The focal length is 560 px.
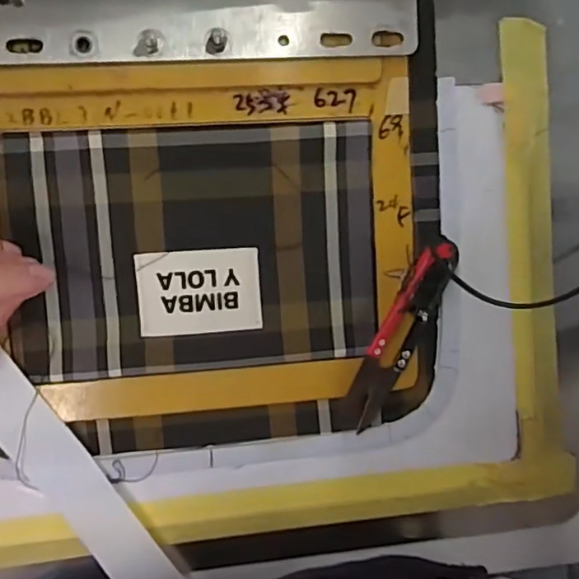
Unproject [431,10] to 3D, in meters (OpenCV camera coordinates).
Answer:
(0.072, -0.142, 0.282)

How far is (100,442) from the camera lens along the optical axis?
282 mm

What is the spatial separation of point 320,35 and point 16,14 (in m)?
0.14

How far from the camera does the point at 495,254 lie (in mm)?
299

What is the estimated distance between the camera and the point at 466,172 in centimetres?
29.2

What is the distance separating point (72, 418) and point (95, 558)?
0.241 ft

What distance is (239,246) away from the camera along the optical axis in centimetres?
28.2

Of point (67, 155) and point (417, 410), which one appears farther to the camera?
point (417, 410)

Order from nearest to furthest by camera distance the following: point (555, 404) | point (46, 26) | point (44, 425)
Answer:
point (46, 26), point (44, 425), point (555, 404)

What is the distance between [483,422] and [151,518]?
18.2 centimetres

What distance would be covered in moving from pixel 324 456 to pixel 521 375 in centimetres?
11.6

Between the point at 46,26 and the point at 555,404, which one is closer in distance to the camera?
the point at 46,26

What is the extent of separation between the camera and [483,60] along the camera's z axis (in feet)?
0.94

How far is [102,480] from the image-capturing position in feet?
0.91

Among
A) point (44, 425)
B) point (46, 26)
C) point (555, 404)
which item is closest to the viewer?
point (46, 26)

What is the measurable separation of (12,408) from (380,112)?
23.1 centimetres

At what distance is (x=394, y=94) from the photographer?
279mm

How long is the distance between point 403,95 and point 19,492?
0.901ft

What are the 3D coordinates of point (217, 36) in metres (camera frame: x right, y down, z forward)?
(-0.032, -0.115, 0.253)

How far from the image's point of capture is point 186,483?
291 mm

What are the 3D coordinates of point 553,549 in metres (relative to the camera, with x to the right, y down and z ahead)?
(0.145, 0.142, 0.308)

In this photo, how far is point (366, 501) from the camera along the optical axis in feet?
0.98

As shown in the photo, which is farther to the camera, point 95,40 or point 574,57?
point 574,57
